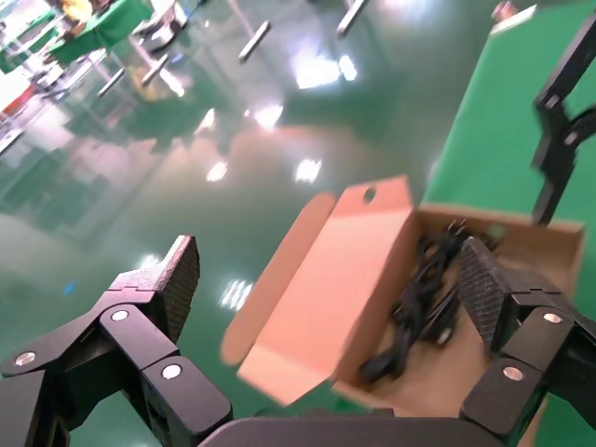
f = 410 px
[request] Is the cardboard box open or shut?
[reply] Open
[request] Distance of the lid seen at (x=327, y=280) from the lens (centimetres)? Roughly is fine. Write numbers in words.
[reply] Fifty-five centimetres.
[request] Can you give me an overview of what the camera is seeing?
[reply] Two dark gripper fingers frame a cardboard box with black cables in it, resting on a green surface. Beyond it is a shiny green floor reflecting bright lights, with tables and other items blurred in the upper left. Part of another black mechanical arm shows at the right.
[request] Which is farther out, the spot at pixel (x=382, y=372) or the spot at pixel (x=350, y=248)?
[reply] The spot at pixel (x=350, y=248).
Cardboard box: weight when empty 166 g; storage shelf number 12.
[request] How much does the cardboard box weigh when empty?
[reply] The cardboard box weighs 166 g when empty.
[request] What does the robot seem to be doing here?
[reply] Handling a box of black cables
